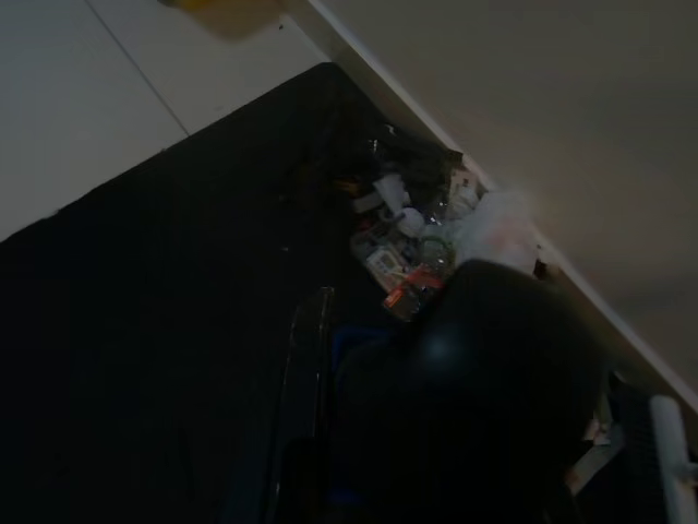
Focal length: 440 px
From where the picture was taken, point x=564, y=38 is about forty-three centimetres away.
A straight line from point x=366, y=32 to point x=327, y=377 would be seventy-one centimetres long.
Point x=366, y=32 has a depth from the camera of sixty-eight centimetres.
In the depth comparison of point x=327, y=377 and point x=640, y=263, the closer one is point x=327, y=377.
The distance from the camera to point x=600, y=206 is fifty-two centimetres.
The Euclidean distance from point x=495, y=283 to point x=600, y=206 measures forty-nine centimetres.
